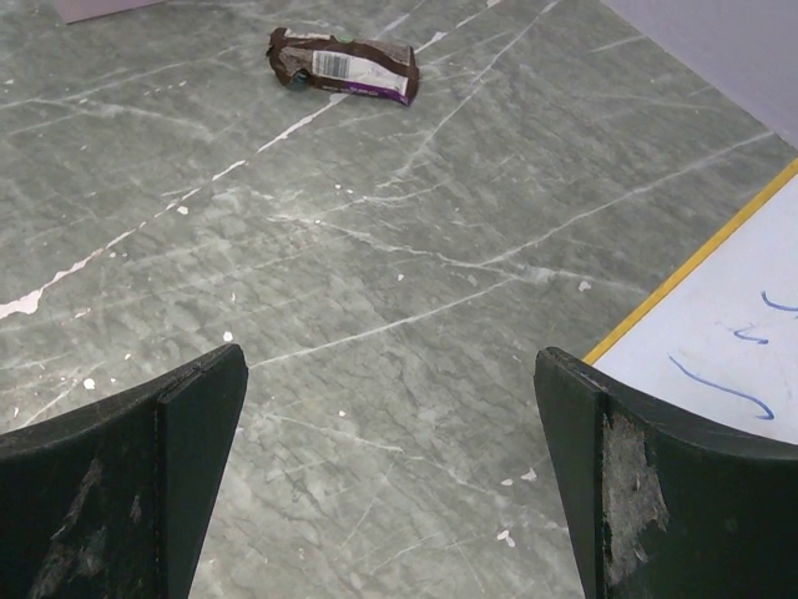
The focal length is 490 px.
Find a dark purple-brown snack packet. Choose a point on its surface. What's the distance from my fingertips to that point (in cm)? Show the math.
Where the fingertips would meet: pixel (398, 351), depth ≈ 14.9 cm
Dark purple-brown snack packet: pixel (322, 61), depth ≈ 40.7 cm
Ahead = object depth − fingertip depth = 40.7 − 14.9 = 25.8 cm
Right of the fingertips ≈ -6.9 cm
Down from the fingertips ≈ -21.2 cm
Straight-line distance = √(ahead² + right² + down²) = √(25.8² + (-6.9)² + (-21.2)²) = 34.1 cm
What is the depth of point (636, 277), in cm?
38.1
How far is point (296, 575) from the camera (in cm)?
29.5
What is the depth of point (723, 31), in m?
0.435
